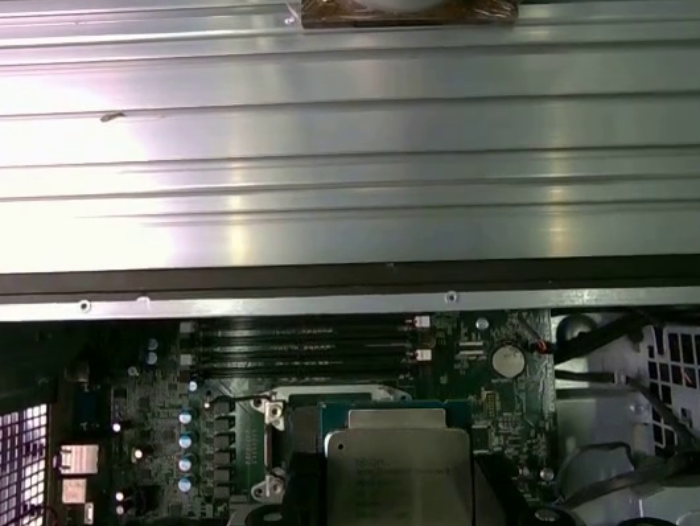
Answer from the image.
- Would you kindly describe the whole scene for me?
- The upper half of the view is filled by a shiny, ridged metal surface. Below it is an open computer case with a green circuit board, memory slots, small capacitors and dark cables. A silver processor appears in the foreground at the bottom, between dark gripper fingers.
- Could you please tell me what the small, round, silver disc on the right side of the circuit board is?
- A coin cell battery
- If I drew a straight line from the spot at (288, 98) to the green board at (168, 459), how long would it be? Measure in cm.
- 26 cm
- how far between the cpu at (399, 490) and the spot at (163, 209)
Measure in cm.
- 30 cm
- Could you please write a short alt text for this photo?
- An open computer case with a processor held above its green motherboard, beside a ridged metal surface.
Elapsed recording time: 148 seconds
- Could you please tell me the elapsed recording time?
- The elapsed recording time is 148 seconds.
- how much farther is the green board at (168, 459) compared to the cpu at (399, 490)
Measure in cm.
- 19 cm
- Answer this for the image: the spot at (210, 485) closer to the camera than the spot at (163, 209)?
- Yes
